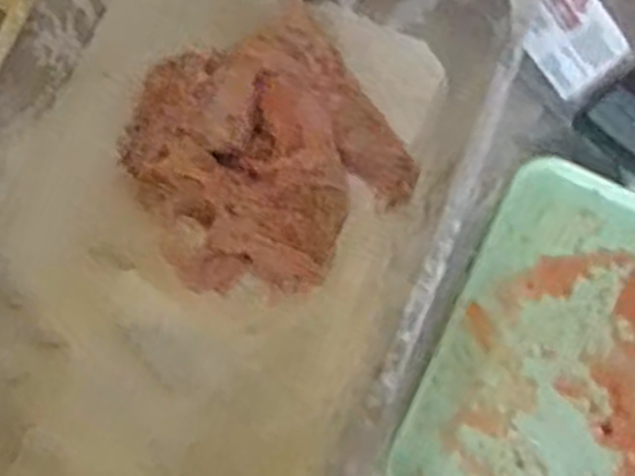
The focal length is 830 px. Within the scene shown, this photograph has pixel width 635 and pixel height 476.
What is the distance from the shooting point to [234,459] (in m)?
0.568

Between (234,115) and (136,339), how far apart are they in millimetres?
184

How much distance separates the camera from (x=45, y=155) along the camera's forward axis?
618 millimetres

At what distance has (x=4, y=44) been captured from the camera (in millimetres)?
535

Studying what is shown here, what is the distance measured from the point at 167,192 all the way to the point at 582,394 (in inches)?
13.92

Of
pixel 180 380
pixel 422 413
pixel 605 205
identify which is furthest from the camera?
pixel 605 205

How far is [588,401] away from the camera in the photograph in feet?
2.209

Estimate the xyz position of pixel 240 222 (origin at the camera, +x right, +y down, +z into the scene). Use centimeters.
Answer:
(-5.7, -1.1, 60.3)

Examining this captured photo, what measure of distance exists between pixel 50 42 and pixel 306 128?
19.9 centimetres

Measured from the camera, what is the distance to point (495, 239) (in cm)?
70.3

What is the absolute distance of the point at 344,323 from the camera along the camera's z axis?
605 millimetres

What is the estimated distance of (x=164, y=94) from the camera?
63.5cm

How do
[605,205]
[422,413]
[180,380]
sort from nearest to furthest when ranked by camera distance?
[180,380], [422,413], [605,205]

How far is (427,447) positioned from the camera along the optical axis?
25.15 inches

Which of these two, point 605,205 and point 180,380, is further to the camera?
point 605,205

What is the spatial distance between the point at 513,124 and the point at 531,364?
0.205m

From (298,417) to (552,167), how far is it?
29.7cm

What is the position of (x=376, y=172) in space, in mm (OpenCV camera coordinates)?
(44, -50, 682)

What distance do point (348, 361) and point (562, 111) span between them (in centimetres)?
28.5

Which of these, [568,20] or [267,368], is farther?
[568,20]

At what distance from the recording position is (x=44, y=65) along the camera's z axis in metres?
0.596

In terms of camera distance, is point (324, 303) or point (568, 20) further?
point (568, 20)

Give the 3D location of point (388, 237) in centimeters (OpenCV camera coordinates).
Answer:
(5.1, 0.1, 64.9)
